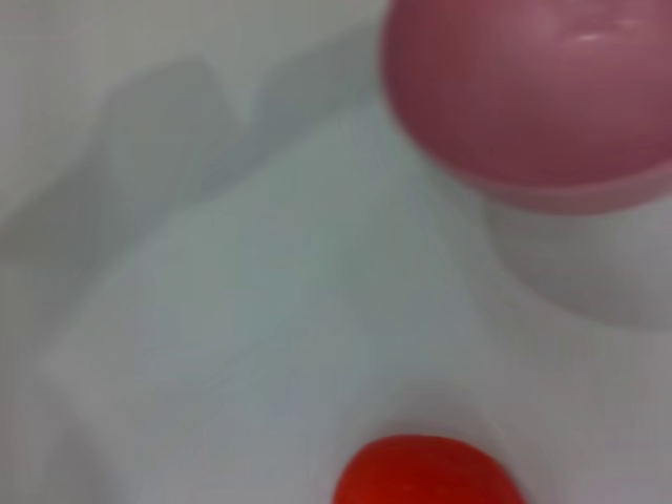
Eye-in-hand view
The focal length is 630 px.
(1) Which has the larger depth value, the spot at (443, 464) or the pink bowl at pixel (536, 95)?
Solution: The pink bowl at pixel (536, 95)
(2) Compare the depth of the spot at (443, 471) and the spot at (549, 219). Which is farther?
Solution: The spot at (549, 219)
